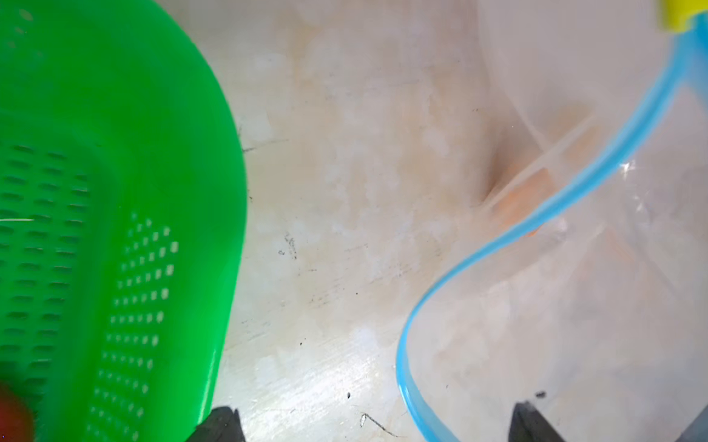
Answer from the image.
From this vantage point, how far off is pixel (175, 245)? It's roughly 145 mm from the lens.
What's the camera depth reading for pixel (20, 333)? Roughly 186 mm.
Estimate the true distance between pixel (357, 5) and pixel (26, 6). About 181 mm, straight-line.
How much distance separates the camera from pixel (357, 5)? 252 mm from the camera.
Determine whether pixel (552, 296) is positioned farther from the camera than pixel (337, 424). yes
